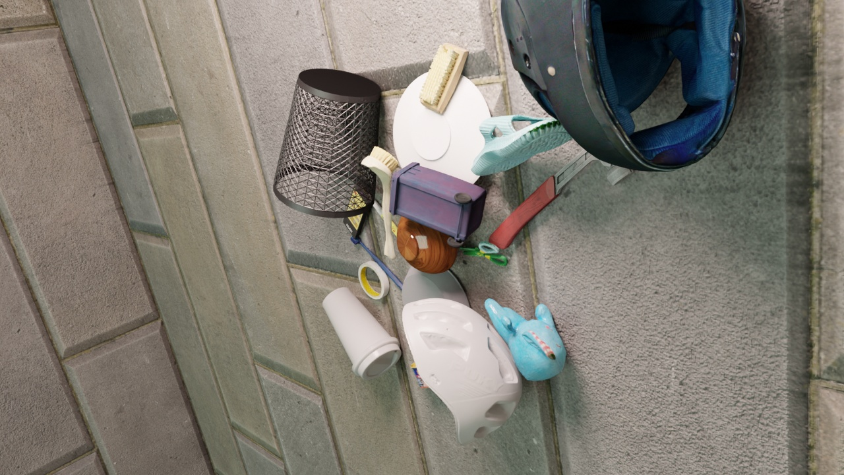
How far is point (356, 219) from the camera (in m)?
1.401
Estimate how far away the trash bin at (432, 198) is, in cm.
107.6
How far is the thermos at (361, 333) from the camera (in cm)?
150.3
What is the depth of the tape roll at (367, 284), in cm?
146.1
